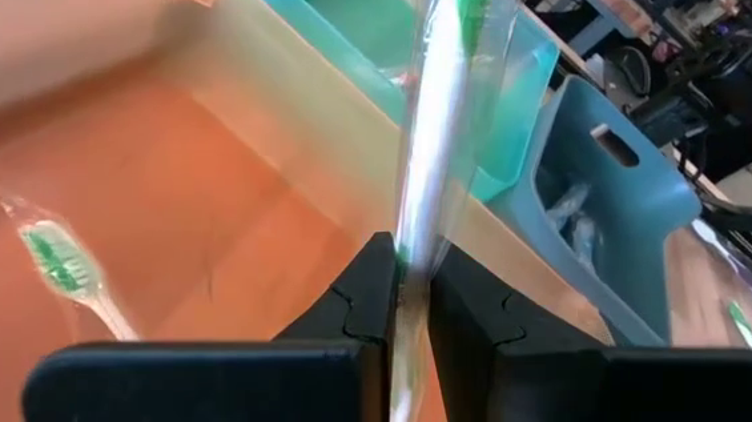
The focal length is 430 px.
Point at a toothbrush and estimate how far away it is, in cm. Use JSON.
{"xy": [67, 266], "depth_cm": 14.2}
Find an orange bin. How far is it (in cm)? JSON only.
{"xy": [144, 108], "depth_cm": 19.5}
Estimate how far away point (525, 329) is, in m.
0.06
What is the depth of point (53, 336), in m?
0.14
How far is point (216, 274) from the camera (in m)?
0.18
